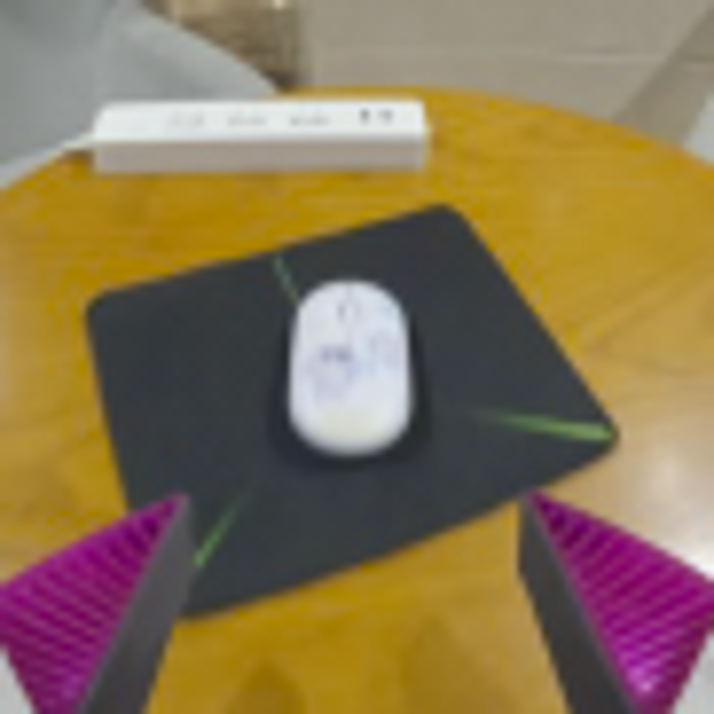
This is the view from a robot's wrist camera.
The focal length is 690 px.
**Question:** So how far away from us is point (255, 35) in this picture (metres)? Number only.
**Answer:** 2.098

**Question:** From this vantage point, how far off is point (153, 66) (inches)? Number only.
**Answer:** 31.5

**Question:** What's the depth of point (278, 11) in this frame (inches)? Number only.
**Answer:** 86.8

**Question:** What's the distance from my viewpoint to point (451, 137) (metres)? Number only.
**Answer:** 0.490

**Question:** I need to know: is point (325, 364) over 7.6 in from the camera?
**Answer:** yes

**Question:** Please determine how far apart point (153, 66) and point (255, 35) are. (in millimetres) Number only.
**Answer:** 1477

